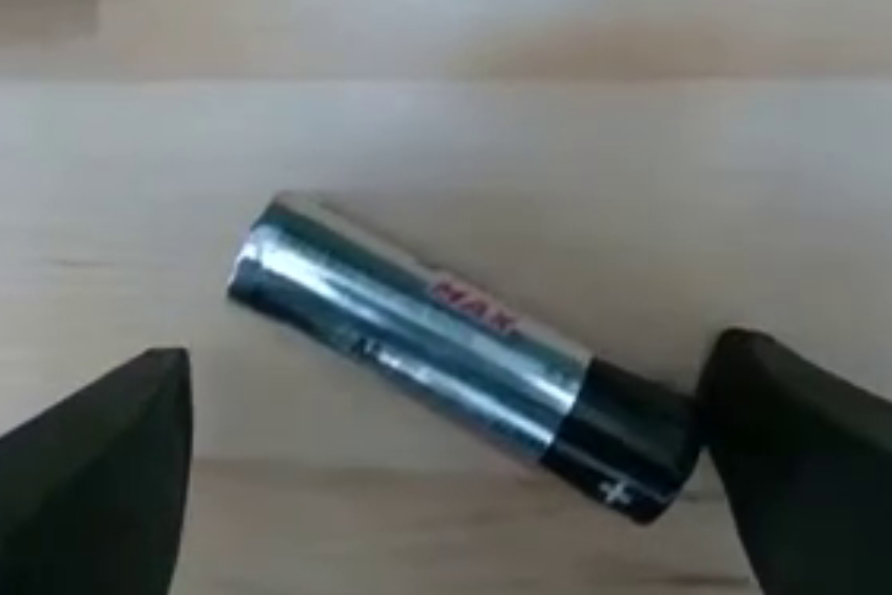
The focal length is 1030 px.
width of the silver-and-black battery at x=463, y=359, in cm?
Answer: 1.3 cm
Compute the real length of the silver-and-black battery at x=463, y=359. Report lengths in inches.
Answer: 1.9 in
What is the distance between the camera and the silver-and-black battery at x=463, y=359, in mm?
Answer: 100 mm
